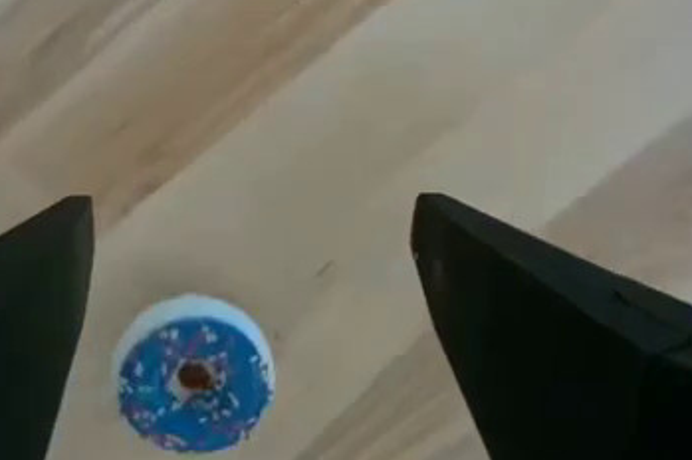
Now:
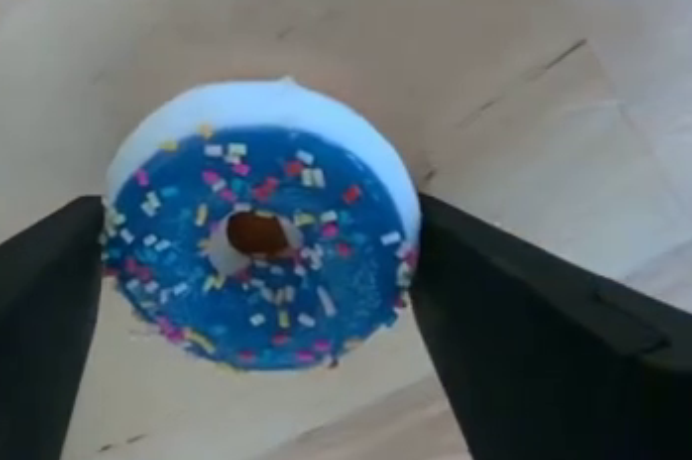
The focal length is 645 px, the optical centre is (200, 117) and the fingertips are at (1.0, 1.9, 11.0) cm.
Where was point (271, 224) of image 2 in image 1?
[200, 367]
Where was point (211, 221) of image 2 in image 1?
[169, 371]
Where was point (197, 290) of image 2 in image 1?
[169, 410]
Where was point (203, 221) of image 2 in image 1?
[165, 372]
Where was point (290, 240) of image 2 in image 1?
[211, 375]
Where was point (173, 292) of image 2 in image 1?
[157, 414]
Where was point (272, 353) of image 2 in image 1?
[215, 436]
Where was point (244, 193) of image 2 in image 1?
[183, 353]
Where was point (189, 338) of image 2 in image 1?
[169, 439]
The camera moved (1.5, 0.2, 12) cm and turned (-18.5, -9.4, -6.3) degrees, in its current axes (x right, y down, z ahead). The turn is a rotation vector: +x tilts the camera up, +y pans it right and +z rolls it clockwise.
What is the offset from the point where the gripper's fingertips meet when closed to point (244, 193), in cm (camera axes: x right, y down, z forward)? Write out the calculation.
Match in image 1: (183, 353)
Lens distortion: too large to triangulate
Depth ≈ 9.4 cm
Right of the camera = (x - centre x) * depth / focal length = (244 - 200) * 9.4 / 645 = 0.6 cm
Down from the camera = (y - centre y) * depth / focal length = (193 - 117) * 9.4 / 645 = 1.1 cm
From the fingertips = (right, down, depth) - fingertips = (0.6, 1.1, 9.4) - (1.0, 1.9, 11.0) = (-0.4, -0.8, -1.6) cm
Between the fingers? maybe
